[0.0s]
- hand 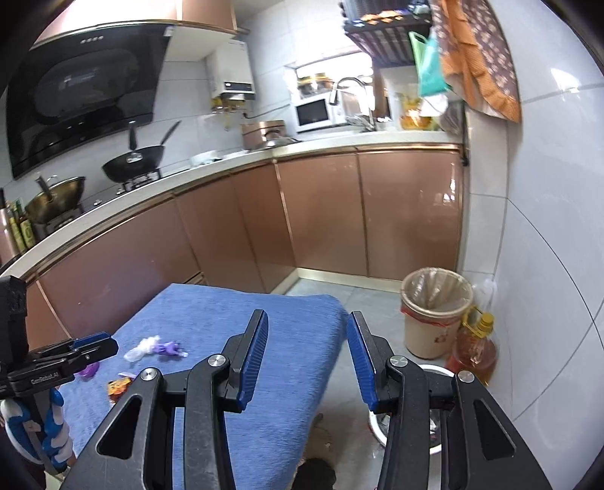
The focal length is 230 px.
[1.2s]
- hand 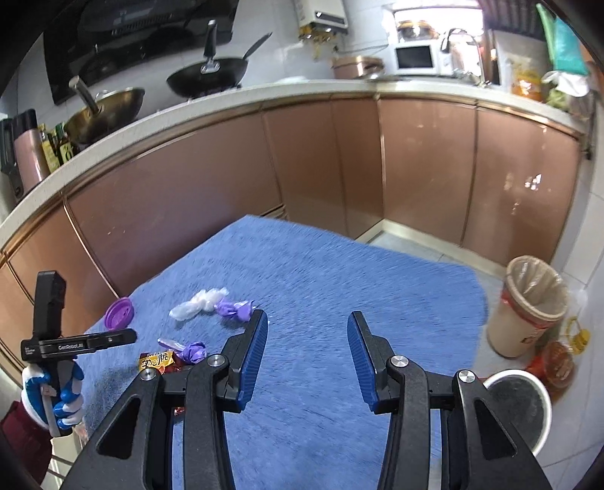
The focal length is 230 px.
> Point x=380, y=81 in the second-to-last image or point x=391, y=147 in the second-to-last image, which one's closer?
point x=391, y=147 in the second-to-last image
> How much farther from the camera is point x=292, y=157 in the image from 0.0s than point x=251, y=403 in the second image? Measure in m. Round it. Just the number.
0.86
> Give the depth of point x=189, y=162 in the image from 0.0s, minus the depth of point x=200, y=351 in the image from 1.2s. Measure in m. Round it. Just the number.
1.02
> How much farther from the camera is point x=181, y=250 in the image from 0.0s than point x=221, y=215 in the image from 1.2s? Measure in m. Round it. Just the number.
0.16
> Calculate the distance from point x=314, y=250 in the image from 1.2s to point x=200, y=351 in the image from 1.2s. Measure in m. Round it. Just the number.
0.27
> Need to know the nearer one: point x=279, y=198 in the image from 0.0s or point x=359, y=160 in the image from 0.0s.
point x=359, y=160 in the image from 0.0s
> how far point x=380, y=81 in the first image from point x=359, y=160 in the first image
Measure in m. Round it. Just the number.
0.73
